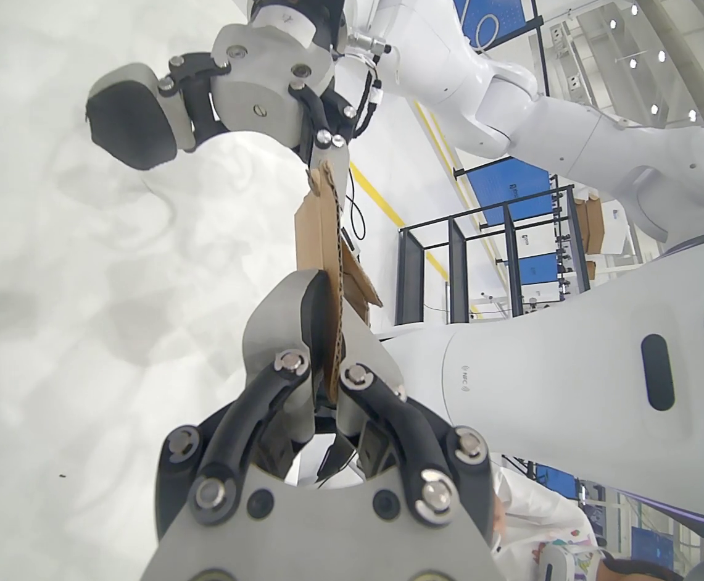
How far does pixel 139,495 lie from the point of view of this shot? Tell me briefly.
Looks like 23.4 cm.
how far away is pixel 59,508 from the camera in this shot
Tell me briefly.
Roughly 18.4 cm.
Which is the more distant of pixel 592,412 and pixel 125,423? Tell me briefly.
Pixel 592,412 sits farther back.
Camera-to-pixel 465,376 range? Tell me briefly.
45.9 cm, roughly.
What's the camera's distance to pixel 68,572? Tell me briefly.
Pixel 68,572 sits about 17.8 cm away.
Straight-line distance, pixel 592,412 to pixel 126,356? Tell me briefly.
I'd say 47.1 cm.
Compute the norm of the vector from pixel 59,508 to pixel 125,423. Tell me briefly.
The distance is about 7.3 cm.
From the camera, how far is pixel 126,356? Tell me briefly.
Approximately 24.5 cm.
